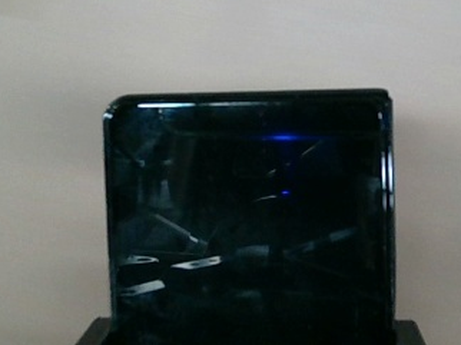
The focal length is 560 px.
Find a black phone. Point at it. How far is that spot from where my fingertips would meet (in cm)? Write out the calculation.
Where the fingertips would meet: at (254, 340), depth ≈ 16.4 cm
Black phone: at (251, 199), depth ≈ 12.9 cm
Forward = object depth - fingertip depth = 12.9 - 16.4 = -3.5 cm
Right of the fingertips ≈ 0.1 cm
Down from the fingertips ≈ -4.6 cm
Total distance = √(forward² + right² + down²) = √((-3.5)² + 0.1² + (-4.6)²) = 5.8 cm
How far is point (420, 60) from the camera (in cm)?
22.4
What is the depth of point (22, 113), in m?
0.230
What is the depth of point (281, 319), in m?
0.130
